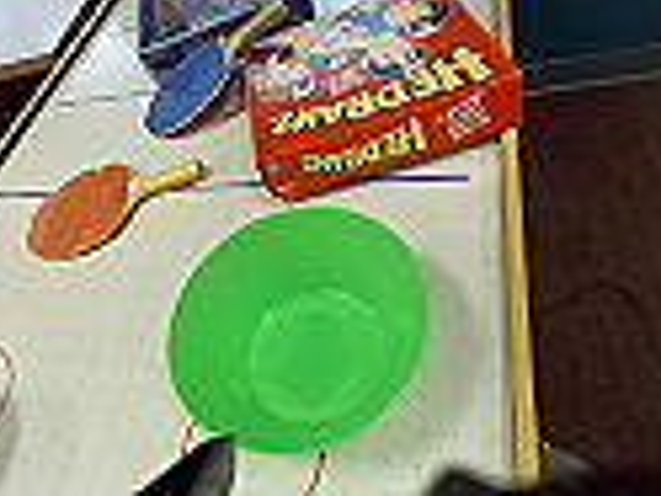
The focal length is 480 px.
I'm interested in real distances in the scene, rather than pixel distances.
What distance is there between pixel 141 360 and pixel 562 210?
1151mm

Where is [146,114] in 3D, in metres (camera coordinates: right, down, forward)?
(-0.267, -0.194, 0.690)

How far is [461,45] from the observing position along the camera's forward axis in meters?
0.491

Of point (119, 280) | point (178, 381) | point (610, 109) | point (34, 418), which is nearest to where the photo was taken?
point (178, 381)

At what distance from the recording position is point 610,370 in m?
1.024

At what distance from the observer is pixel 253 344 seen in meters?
0.424

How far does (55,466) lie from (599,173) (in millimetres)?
1358

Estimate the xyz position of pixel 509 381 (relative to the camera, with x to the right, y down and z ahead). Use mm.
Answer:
(126, 95, 345)

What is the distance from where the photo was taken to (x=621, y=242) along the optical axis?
1172 mm

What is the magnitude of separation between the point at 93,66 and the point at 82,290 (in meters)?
0.524

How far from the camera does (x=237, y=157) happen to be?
0.578m

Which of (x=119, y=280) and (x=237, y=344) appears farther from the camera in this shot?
(x=119, y=280)

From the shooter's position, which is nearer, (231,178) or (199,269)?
(199,269)

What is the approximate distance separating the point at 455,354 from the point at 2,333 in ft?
1.544

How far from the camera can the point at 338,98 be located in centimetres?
49.1

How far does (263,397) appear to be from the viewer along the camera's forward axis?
1.287ft

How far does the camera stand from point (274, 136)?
48.5 cm

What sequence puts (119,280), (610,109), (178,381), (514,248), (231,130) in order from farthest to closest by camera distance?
1. (610,109)
2. (231,130)
3. (119,280)
4. (514,248)
5. (178,381)

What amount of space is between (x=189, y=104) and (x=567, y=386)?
0.931m

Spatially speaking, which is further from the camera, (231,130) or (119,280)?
(231,130)

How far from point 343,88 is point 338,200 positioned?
0.392ft

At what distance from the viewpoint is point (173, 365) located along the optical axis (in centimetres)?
35.2

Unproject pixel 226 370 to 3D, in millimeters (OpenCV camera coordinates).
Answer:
(-86, 101, 396)
